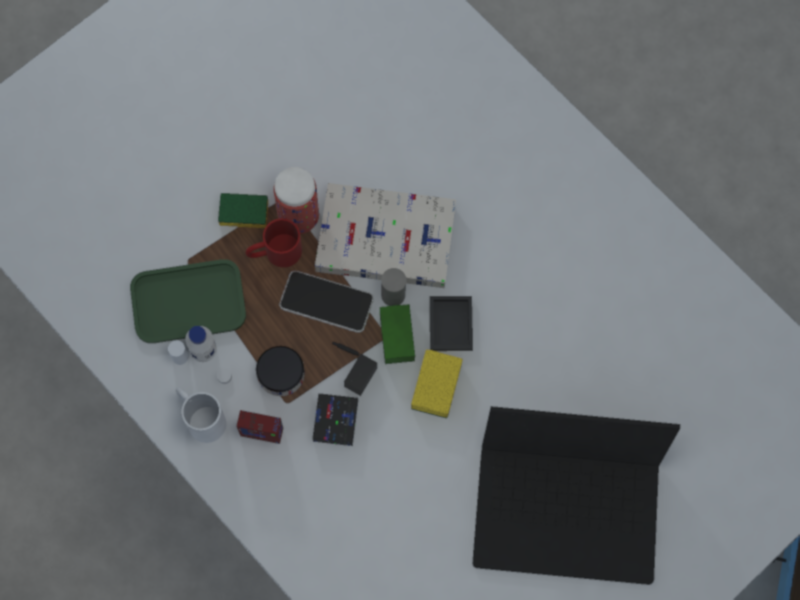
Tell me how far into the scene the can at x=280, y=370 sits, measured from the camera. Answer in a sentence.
Relative to the camera, the can at x=280, y=370 sits at a depth of 2.63 m.
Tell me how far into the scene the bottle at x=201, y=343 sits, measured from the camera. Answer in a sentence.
Relative to the camera, the bottle at x=201, y=343 sits at a depth of 2.59 m.
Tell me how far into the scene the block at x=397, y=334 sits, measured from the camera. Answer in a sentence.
Relative to the camera, the block at x=397, y=334 sits at a depth of 2.65 m.
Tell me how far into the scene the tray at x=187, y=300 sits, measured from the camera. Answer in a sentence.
Relative to the camera, the tray at x=187, y=300 sits at a depth of 2.70 m.
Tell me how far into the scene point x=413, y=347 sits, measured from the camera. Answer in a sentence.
Relative to the camera, point x=413, y=347 sits at a depth of 2.65 m.
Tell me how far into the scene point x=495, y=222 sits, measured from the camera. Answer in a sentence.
Relative to the camera, point x=495, y=222 sits at a depth of 2.76 m.
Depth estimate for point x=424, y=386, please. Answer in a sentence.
Looking through the camera, point x=424, y=386 is about 2.63 m away.
